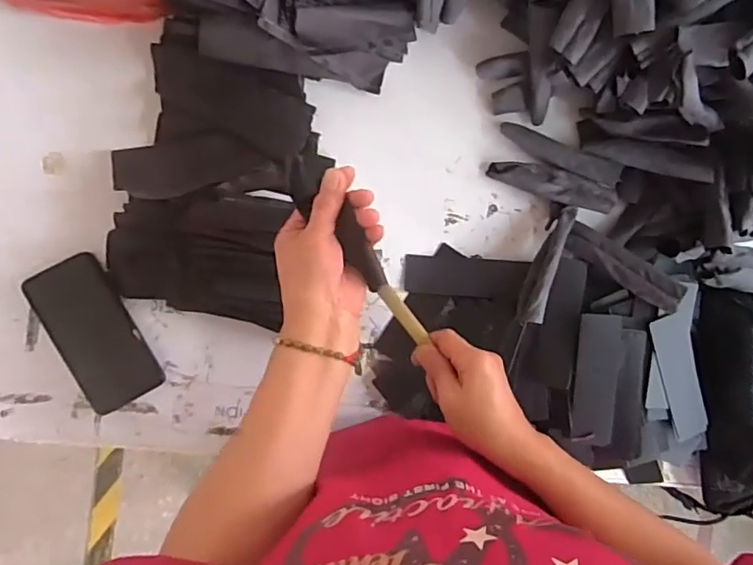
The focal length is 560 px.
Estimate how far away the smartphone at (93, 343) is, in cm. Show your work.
Edge pixels: (53, 265), (131, 401)
Actual size across the view ≈ 17.0 cm
Size in pixels = sqrt((131 - 53)^2 + (401 - 265)^2) = 157 px
Distance = focal length * actual size / size in pixels = 560 * 17.0 / 157 = 60.6 cm
